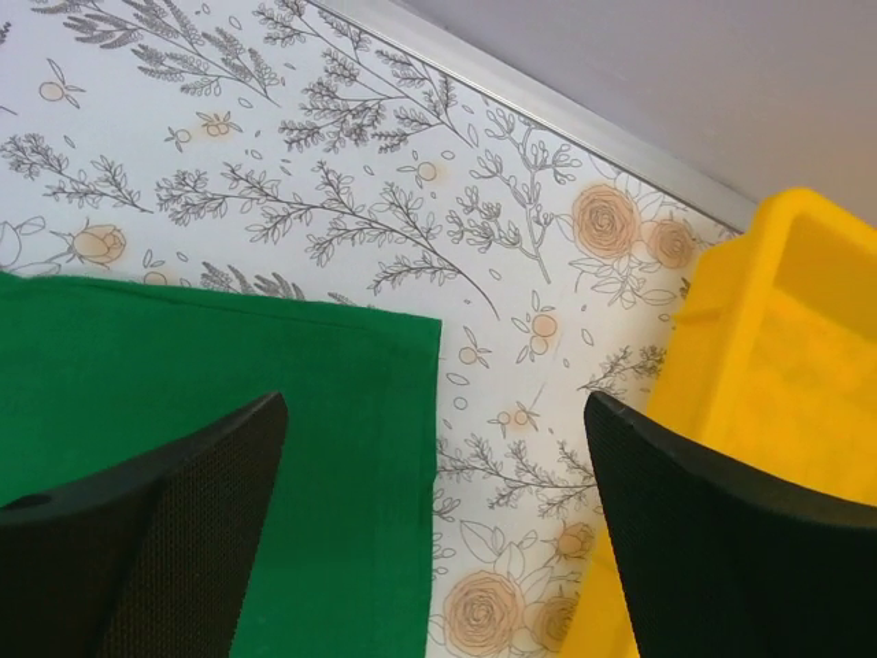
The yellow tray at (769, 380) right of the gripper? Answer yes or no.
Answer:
Yes.
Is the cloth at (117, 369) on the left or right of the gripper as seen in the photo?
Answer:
left
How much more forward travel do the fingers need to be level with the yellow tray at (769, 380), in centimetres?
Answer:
9.0
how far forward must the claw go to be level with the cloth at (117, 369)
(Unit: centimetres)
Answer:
4.6
